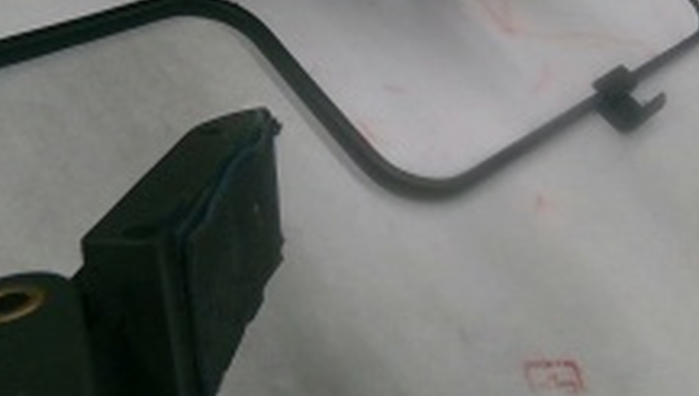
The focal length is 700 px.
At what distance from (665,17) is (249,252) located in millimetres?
202

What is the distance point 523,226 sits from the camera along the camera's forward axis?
0.174 m

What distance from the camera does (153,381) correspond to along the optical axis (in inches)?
2.88

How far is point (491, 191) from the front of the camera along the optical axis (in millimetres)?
177

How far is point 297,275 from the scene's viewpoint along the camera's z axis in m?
0.154

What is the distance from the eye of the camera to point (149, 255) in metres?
0.069

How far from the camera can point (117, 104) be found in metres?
0.167

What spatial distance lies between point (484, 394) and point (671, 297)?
0.061 meters

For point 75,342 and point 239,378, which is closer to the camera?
point 75,342

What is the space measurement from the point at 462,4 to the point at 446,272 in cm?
9.0

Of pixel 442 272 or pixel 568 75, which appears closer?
pixel 442 272

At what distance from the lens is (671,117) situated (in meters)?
0.211

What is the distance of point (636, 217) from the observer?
185 mm

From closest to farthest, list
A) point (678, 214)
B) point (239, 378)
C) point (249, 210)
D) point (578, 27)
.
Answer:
point (249, 210), point (239, 378), point (678, 214), point (578, 27)

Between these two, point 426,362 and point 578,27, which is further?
point 578,27

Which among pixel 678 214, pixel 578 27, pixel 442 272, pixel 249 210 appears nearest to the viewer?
pixel 249 210

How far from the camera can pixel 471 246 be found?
0.549ft

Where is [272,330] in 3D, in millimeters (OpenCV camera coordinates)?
(-15, 26, 146)

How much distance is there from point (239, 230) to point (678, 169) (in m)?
0.158

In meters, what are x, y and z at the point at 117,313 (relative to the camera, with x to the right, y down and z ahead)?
(-0.022, 0.011, 0.072)

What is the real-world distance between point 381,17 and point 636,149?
85mm

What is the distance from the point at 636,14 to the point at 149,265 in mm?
211

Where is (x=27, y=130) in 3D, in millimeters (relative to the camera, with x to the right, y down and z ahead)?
(-67, -15, 158)
